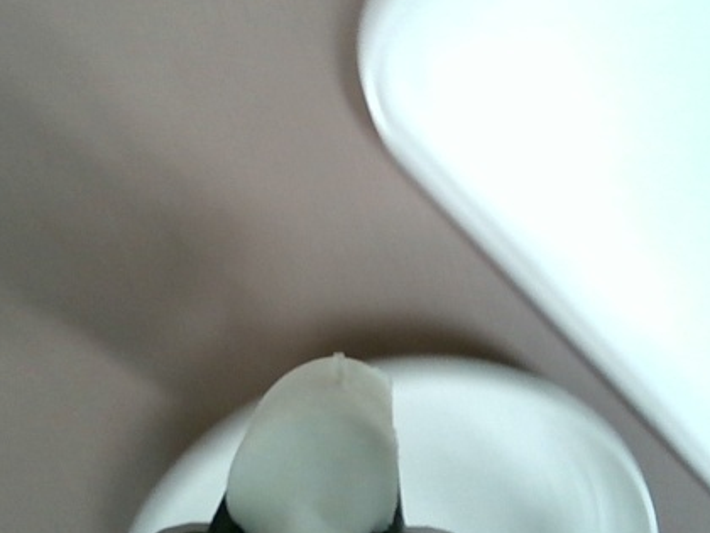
In this image, pixel 381,322 is behind pixel 124,114 by roughly 33 mm.
The z-distance from the camera to pixel 276,186 is 198 mm.
Taking depth into account, pixel 406,92 and pixel 10,210 are 119 mm apart.
Of the two, pixel 558,320 and pixel 10,210, the one nearest the camera is pixel 10,210.
The camera depth at pixel 406,92 is 191 mm.
